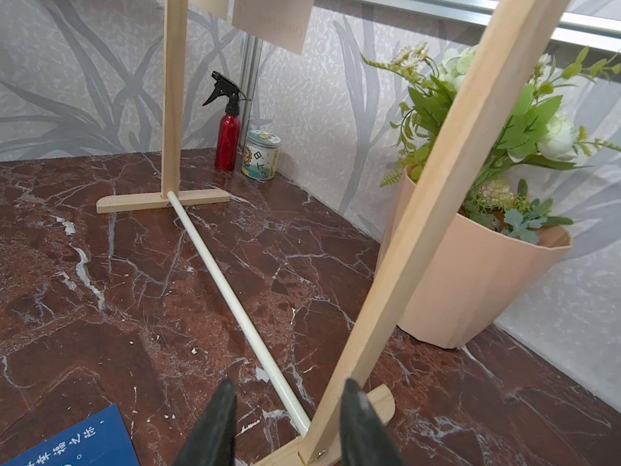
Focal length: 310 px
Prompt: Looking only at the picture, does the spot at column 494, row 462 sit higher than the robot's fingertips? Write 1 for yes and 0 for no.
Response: 0

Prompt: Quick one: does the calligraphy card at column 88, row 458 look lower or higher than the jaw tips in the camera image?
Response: lower

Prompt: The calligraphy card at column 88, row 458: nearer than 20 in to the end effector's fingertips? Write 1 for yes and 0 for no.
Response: 1

